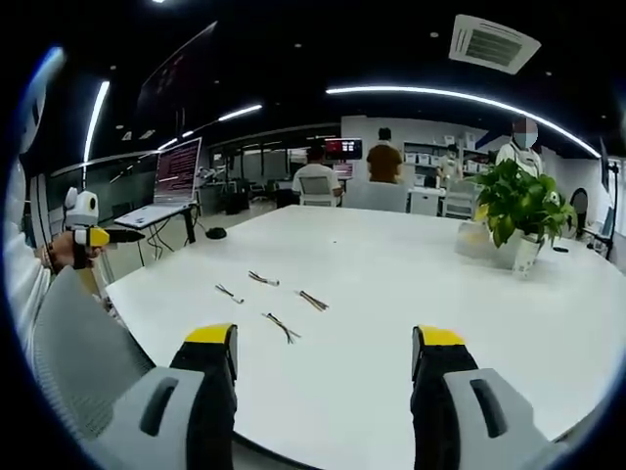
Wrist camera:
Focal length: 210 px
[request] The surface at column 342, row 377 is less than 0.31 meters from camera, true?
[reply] yes
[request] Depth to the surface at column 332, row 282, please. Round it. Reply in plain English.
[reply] Looks like 0.44 meters.
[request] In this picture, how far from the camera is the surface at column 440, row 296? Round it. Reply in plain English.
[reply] About 0.37 meters from the camera.
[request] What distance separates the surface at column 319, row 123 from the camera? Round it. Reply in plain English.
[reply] It's 4.83 meters away.
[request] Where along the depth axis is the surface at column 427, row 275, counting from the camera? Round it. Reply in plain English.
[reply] I'd say 0.45 meters.
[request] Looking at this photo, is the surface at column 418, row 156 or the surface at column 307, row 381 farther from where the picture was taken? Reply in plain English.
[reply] the surface at column 418, row 156
